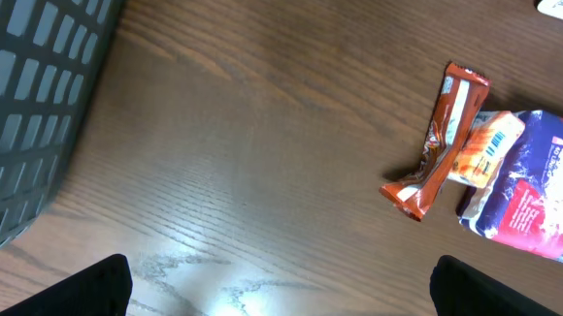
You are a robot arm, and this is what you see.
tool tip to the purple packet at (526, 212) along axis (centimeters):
17.6
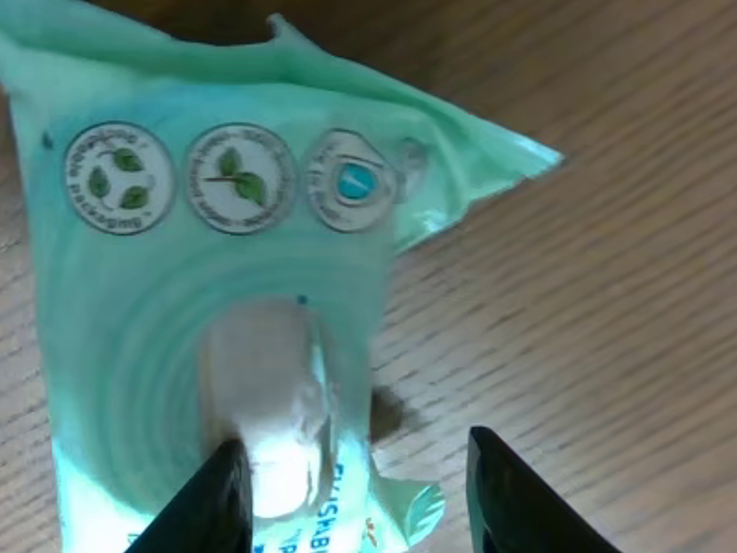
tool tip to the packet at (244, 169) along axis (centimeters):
1.5
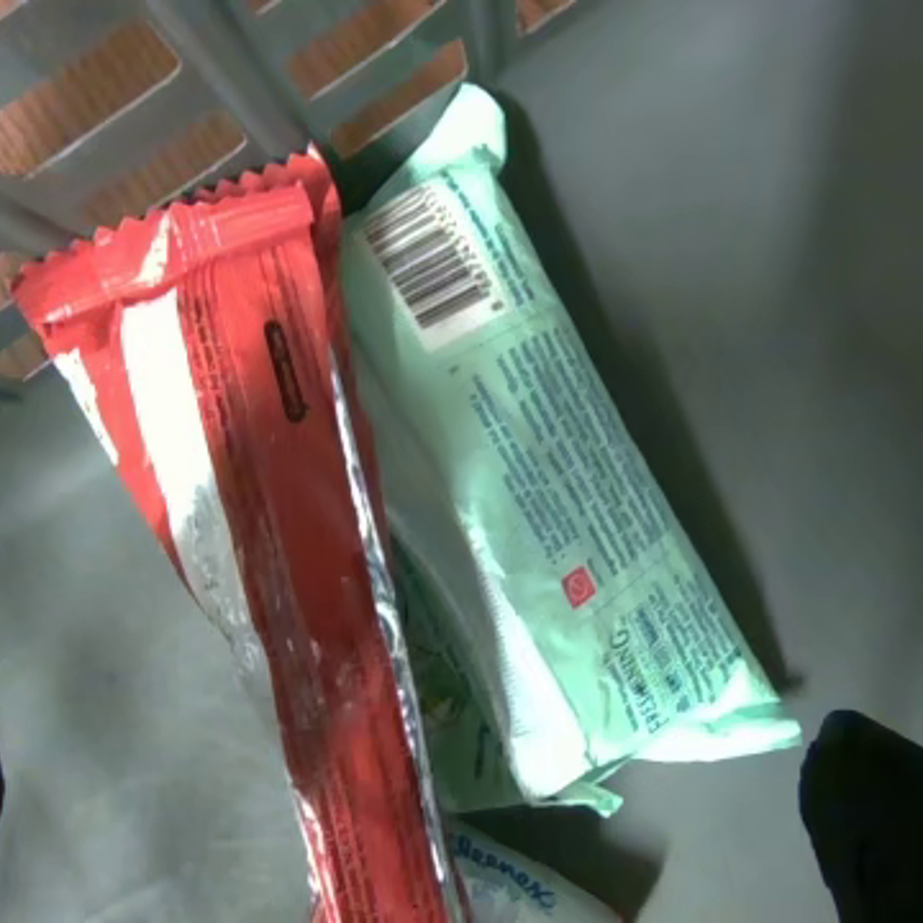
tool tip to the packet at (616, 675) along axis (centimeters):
3.6
